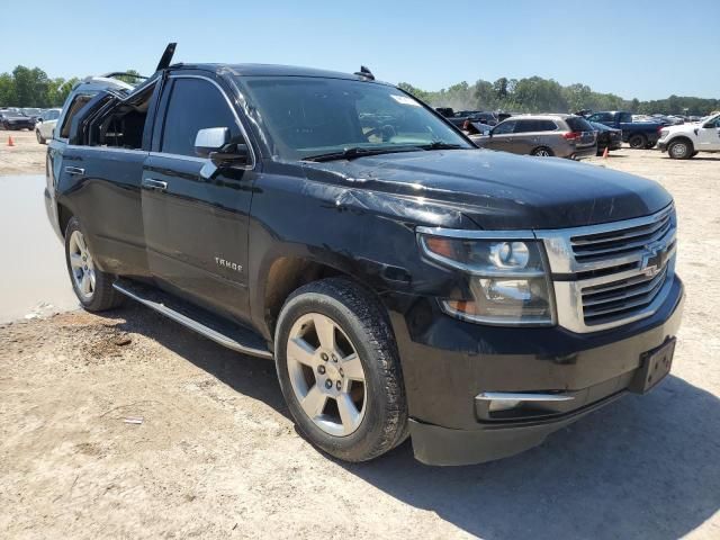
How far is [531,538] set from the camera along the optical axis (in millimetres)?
2547

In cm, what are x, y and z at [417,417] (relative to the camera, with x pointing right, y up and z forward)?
(25, -63, 264)

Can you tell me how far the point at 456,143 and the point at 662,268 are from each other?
5.56 ft

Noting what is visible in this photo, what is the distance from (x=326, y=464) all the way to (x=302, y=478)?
17 centimetres

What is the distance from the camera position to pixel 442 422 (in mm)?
2570

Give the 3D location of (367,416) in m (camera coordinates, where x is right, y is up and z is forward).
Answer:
(0.03, -0.66, 2.81)

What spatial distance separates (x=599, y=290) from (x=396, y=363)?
0.90 metres

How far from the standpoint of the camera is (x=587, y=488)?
2881 millimetres

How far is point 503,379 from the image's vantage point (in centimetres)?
245

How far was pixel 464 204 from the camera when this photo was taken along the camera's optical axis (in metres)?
2.54

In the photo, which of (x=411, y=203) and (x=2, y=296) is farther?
(x=2, y=296)

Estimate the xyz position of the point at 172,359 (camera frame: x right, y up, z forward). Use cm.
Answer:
(-135, -64, 447)

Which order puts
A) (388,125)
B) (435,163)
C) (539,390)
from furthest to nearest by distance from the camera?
(388,125) > (435,163) > (539,390)

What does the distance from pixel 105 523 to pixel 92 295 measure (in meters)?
3.04

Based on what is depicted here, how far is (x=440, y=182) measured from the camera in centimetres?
272

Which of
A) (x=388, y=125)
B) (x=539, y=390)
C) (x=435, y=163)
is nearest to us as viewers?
(x=539, y=390)

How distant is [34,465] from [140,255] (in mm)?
1713

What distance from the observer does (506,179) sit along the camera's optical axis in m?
2.79

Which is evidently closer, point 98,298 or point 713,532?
point 713,532

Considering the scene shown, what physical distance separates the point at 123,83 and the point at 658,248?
4.89m

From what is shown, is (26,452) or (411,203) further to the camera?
(26,452)

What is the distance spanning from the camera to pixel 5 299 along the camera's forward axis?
584cm

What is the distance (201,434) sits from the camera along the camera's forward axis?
11.1 feet
